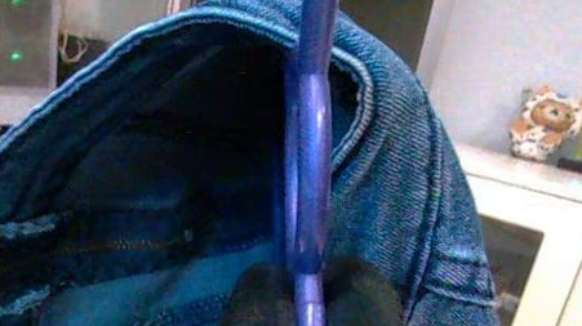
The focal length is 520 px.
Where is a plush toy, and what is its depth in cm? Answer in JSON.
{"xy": [551, 117], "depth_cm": 108.0}
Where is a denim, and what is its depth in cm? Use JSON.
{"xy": [115, 214], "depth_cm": 16.0}
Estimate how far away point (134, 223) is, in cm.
16.2
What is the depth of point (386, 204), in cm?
10.5
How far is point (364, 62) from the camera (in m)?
0.10
